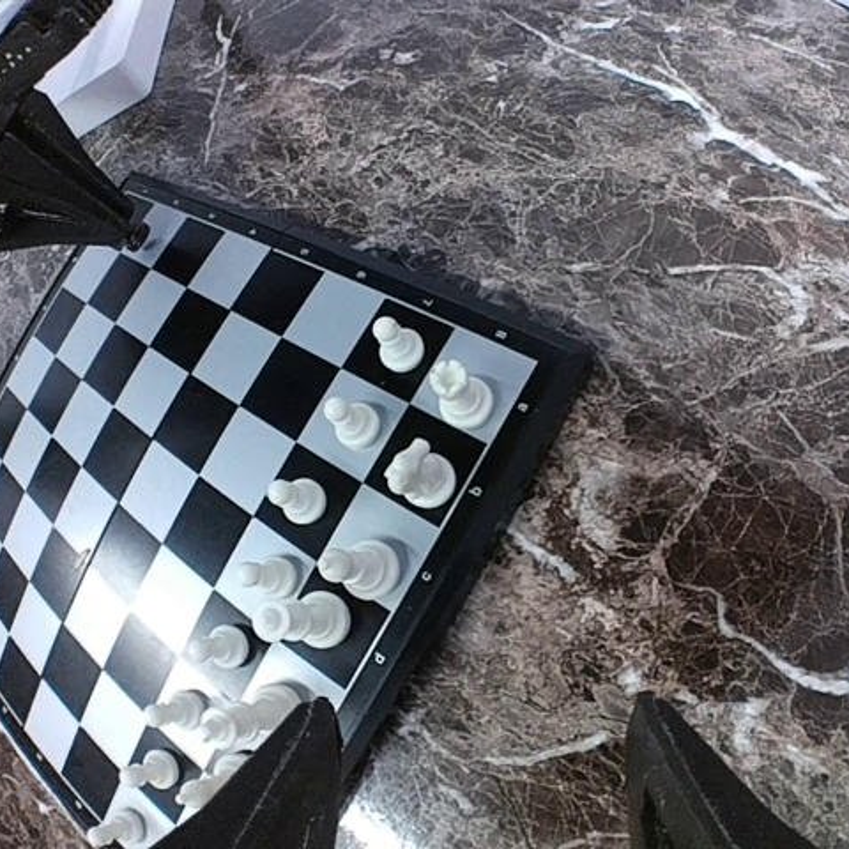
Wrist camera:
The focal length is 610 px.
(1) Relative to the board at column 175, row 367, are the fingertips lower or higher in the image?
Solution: The fingertips are lower in the image.
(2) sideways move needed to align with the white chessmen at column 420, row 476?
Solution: My estimate is 0.7 inches left.
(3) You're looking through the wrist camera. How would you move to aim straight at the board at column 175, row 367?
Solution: Correction is 5.2 inches left and 0.3 inches up.
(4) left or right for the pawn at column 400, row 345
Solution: Hmm, left.
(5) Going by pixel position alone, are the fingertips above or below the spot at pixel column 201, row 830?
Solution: In the image, the fingertips are above the spot at pixel column 201, row 830.
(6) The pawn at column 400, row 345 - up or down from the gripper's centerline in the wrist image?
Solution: Shift up.
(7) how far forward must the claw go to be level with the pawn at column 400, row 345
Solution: 5.2 inches ahead.
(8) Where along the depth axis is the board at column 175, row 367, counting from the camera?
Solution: The depth is 9.3 inches.
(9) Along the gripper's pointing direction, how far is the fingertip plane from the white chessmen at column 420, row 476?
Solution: Looks like 3.6 inches.
